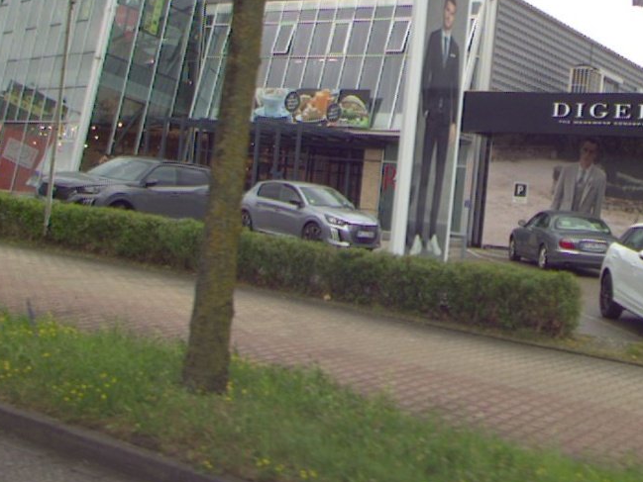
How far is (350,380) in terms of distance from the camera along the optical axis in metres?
8.32

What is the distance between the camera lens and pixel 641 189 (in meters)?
25.7

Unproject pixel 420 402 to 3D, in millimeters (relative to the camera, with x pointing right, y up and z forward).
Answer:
(791, -1227, 7674)

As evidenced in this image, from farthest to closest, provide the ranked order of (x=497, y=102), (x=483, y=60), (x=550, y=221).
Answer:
(x=483, y=60), (x=497, y=102), (x=550, y=221)

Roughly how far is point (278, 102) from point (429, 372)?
1037 inches

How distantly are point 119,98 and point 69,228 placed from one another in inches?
949

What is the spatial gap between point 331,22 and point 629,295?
2263 centimetres

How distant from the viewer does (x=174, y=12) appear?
3780 centimetres

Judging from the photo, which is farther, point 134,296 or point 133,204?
point 133,204

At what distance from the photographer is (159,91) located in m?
37.5

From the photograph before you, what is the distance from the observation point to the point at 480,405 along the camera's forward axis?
7.73 metres

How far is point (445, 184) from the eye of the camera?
14.5 m

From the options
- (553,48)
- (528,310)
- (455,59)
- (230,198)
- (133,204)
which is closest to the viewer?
(230,198)

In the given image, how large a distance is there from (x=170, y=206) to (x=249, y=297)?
6568 mm

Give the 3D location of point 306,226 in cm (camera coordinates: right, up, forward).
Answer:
(-29, 32, 2172)

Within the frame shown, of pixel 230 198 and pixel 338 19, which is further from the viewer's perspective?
pixel 338 19

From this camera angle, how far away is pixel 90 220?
15.9m

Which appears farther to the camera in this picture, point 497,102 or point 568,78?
point 568,78

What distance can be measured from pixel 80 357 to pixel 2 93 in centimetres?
3742

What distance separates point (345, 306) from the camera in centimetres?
1304

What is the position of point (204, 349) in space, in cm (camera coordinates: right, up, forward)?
(-74, -68, 646)

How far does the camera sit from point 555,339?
36.8ft

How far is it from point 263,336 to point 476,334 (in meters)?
2.81
